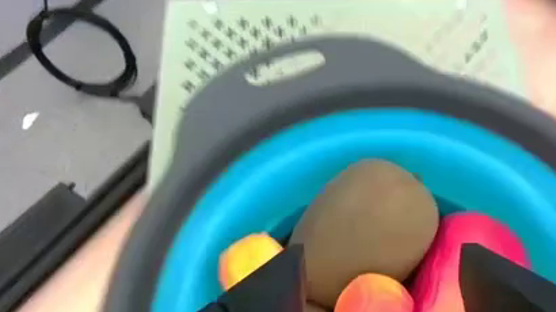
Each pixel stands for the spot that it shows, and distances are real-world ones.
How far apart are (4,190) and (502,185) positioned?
4.949 feet

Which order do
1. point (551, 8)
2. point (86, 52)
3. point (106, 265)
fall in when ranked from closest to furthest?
point (106, 265), point (551, 8), point (86, 52)

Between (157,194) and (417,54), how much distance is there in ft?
0.636

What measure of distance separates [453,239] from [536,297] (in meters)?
0.107

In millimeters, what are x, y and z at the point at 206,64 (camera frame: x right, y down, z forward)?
(-43, -56, 283)

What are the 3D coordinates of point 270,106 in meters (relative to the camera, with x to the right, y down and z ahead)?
(-0.002, -0.019, 0.171)

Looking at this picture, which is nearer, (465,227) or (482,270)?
(482,270)

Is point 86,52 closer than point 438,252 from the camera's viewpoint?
No

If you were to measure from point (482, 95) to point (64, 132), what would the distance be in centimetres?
148.9

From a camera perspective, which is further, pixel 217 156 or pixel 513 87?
pixel 513 87

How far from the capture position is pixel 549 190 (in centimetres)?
16.7

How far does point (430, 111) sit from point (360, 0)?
0.498 ft

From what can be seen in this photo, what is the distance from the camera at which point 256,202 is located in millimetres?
189

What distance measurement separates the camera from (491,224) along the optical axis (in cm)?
17.3

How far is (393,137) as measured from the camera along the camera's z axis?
0.191 metres

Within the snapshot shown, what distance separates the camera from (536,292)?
7.0cm

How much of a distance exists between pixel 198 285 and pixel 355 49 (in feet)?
0.370

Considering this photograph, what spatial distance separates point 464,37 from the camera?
28.3 centimetres

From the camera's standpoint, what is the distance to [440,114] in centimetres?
18.0

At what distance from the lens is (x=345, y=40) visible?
185 millimetres

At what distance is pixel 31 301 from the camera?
0.381 metres

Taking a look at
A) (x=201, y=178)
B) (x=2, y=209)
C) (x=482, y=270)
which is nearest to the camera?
(x=482, y=270)

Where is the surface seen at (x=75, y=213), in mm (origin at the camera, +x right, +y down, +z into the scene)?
(-170, 50, 395)
